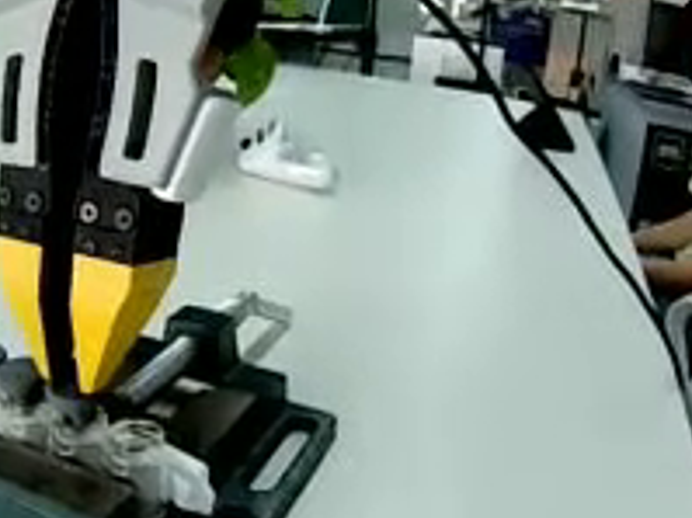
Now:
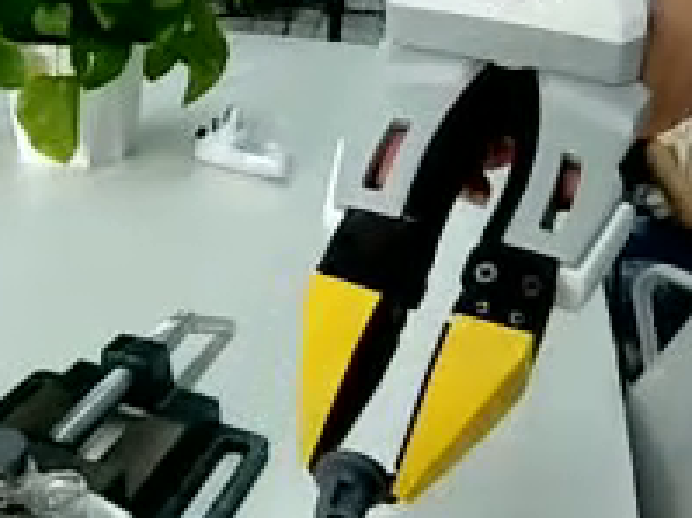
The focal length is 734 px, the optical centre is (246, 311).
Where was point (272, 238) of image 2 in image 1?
[324, 239]
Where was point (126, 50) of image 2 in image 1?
hidden
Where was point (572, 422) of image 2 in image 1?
[631, 415]
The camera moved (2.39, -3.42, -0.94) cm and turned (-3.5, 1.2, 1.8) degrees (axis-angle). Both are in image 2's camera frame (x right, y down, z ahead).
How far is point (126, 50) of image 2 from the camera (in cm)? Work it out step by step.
Same point in image 1: hidden, so can't triangulate
Estimated depth ≈ 67.9 cm
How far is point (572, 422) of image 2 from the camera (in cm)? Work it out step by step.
Same point in image 1: (631, 415)
Lens distortion: too large to triangulate
Estimated depth ≈ 38.4 cm
